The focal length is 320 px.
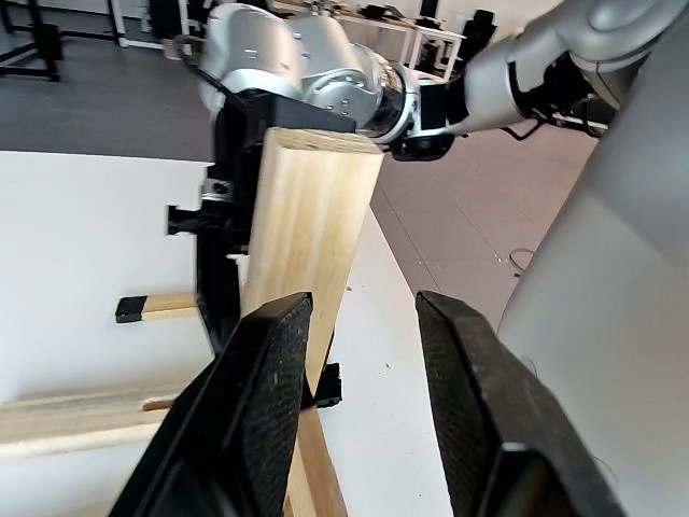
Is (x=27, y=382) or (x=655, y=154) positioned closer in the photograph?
(x=655, y=154)

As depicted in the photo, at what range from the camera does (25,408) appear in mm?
225

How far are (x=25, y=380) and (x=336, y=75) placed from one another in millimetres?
333

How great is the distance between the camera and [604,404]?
0.601 feet

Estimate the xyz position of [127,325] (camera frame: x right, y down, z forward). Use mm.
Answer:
(-208, 43, 300)

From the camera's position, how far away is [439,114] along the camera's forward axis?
312 mm

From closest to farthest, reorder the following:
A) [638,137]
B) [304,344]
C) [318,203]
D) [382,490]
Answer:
[304,344] < [318,203] < [638,137] < [382,490]

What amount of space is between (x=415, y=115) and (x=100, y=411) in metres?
0.354

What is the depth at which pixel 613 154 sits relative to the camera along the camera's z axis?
0.633 ft

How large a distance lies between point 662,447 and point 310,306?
0.643 ft

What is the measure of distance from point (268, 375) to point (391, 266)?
1.278 ft

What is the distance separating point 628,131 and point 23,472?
42.9 cm

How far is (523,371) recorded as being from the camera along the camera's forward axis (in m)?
0.060

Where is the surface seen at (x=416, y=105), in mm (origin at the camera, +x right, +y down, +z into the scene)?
(59, -164, 309)

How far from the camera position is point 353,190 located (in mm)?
130

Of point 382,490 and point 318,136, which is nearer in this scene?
point 318,136

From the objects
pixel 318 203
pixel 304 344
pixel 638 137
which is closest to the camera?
pixel 304 344

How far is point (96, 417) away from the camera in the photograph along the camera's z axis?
0.741 feet

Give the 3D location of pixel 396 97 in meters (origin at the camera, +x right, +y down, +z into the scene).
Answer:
(0.039, -0.164, 0.295)

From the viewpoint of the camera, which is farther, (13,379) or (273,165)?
(13,379)

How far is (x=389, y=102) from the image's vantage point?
29.1 cm

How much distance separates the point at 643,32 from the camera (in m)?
0.182

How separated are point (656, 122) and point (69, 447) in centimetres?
40.6
